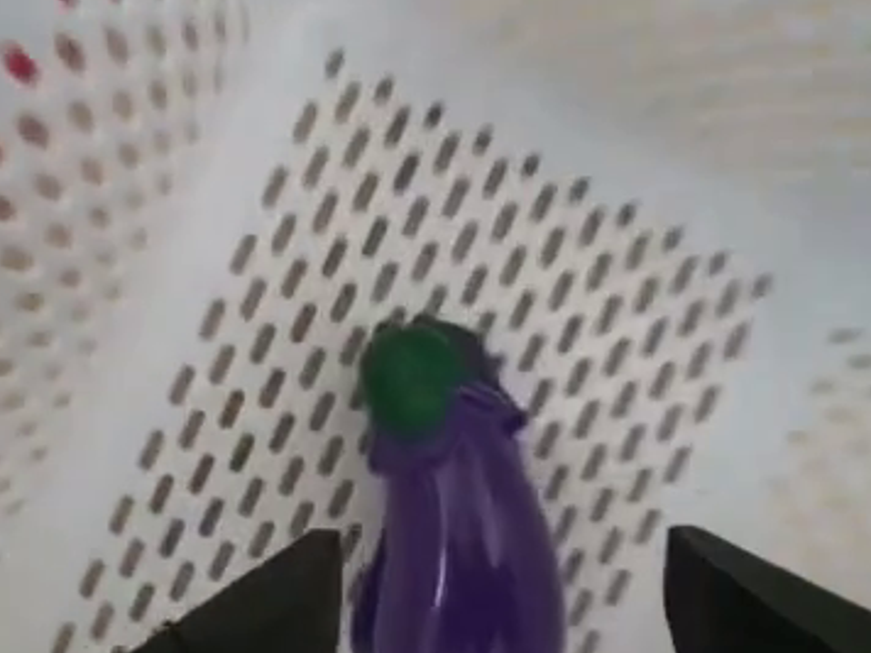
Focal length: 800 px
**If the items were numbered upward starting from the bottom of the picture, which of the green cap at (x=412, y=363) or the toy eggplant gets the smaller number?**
the toy eggplant

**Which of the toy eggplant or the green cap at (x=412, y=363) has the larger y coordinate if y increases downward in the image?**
the toy eggplant

